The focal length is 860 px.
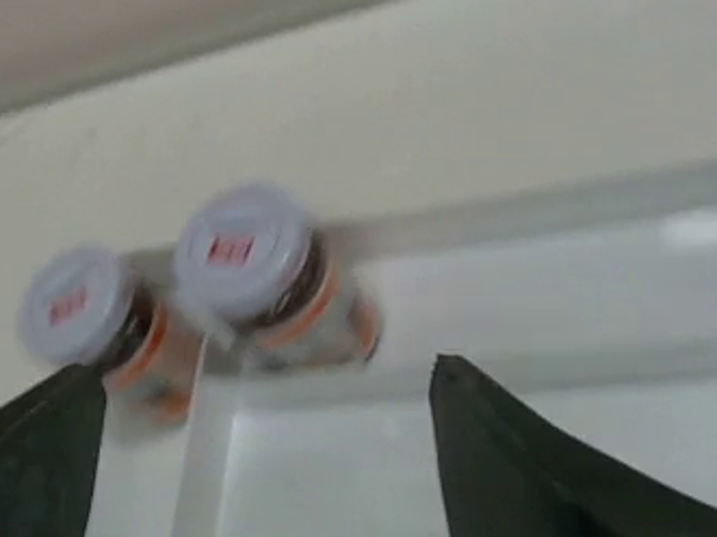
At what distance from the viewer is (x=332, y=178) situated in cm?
49.4

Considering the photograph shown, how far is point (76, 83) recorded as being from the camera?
664 millimetres

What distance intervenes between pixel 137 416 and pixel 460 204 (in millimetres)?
211

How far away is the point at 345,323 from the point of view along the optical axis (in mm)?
391

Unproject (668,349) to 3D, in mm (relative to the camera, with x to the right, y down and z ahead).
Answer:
(121, 32, 343)

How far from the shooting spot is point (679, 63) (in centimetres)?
43.7

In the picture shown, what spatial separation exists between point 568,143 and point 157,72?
322mm

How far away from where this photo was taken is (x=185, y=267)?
36.6cm

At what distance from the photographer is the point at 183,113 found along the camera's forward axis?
22.90 inches

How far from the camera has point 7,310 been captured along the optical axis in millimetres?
556

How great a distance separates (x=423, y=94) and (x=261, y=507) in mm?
250

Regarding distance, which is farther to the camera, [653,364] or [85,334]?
[85,334]

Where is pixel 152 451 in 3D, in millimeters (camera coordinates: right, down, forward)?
(-110, 98, 448)

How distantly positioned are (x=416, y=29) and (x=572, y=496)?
0.474 meters

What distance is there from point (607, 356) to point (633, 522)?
28.3 centimetres

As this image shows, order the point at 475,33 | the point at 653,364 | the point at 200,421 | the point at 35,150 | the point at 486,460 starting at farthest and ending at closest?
the point at 35,150, the point at 475,33, the point at 200,421, the point at 653,364, the point at 486,460

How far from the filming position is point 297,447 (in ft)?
1.349

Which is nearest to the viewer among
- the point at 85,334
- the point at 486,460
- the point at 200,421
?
the point at 486,460

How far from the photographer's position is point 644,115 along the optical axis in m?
0.431

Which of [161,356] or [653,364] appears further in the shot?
[161,356]

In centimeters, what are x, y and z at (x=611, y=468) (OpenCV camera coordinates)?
(2.8, 2.2, 9.6)

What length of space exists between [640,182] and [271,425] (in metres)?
0.206

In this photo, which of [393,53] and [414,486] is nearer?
[414,486]
